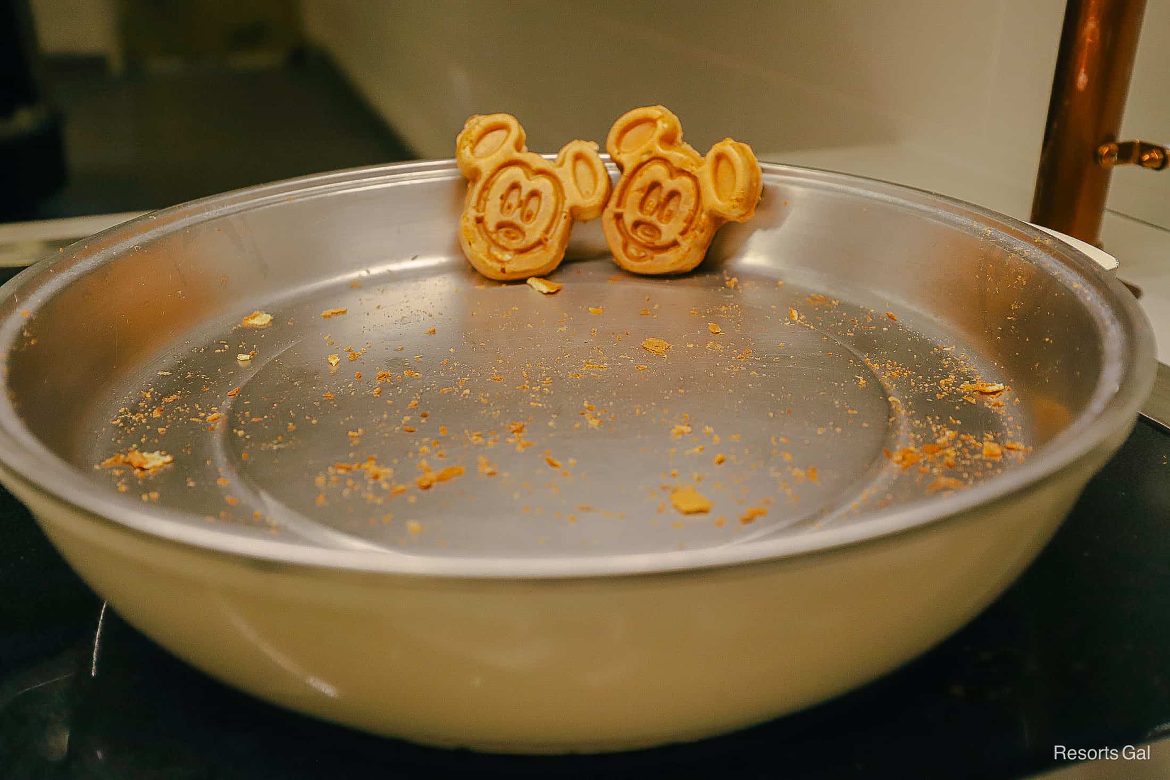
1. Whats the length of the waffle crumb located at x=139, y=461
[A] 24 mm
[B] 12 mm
[A]
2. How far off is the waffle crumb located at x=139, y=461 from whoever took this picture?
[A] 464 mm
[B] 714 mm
[A]
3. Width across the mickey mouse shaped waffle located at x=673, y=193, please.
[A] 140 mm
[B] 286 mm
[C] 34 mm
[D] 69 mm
[D]
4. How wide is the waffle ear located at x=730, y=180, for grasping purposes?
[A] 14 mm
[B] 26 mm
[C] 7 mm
[B]
